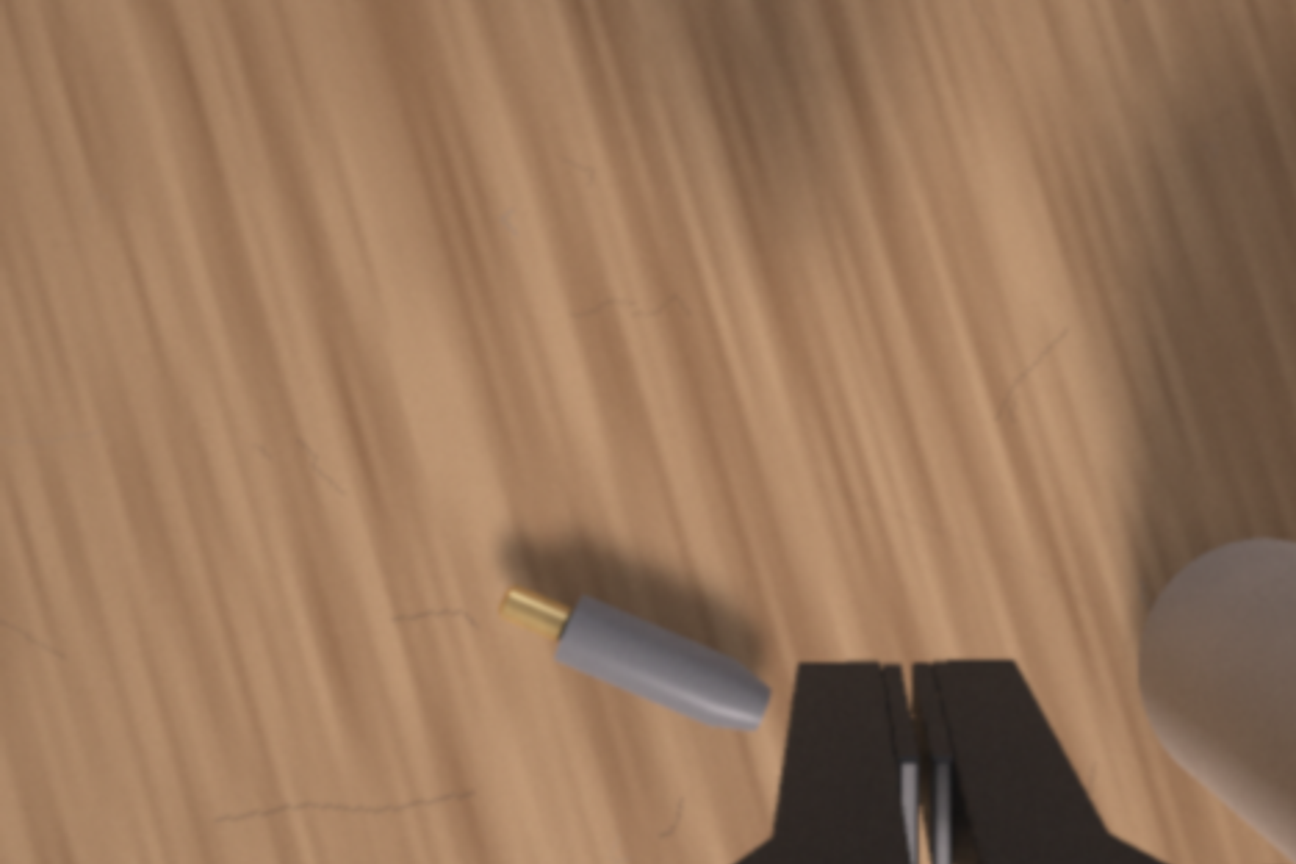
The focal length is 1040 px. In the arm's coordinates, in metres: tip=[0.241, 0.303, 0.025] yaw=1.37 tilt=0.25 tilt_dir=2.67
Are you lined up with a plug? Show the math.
Plug: pixel (643, 660)
Going straight down, the gripper lands at: (849, 601)
Gap right in the image ~ -0.033 m
Gap up in the image ~ -0.006 m
Image right, in the arm's axes = (cos(yaw), sin(yaw)) = (cos(1.37), sin(1.37)) = (0.199, 0.980)
Image up, in the arm's axes = (-sin(yaw), cos(yaw)) = (-0.980, 0.199)
Move = gap right * image right + gap up * image up = -0.033 * (0.199, 0.980) + (-0.006) * (-0.980, 0.199) = (-0.001, -0.034) m
Target = tip + move = (0.241, 0.303) + (-0.001, -0.034) = (0.240, 0.269) m
Length of the move = sqrt((-0.001)**2 + (-0.034)**2) = 0.034 m
Lined up (within 0.02 m)? 0.034 >= 0.02, so no
